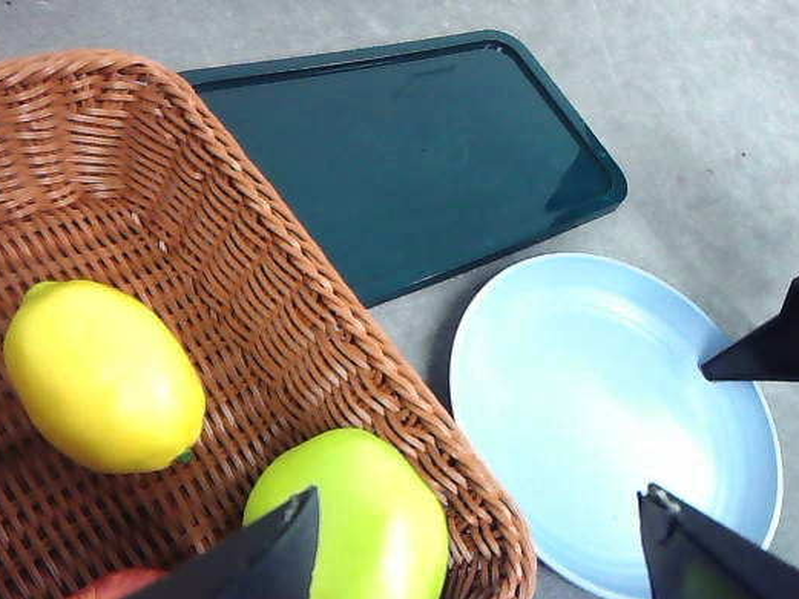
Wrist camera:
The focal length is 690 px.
Q: If the gripper's shell got scuffed by the lemon, which side, left or right in the camera's view, would the scuff least likely be on?
A: right
Q: To tow the wicker basket @ (273, 293) toward the nearer side edge of the picture, do you pull it right?
A: no
Q: If the camera were rotated 180 degrees about its viewing axis, would the lemon appear to the right of the gripper?
A: yes
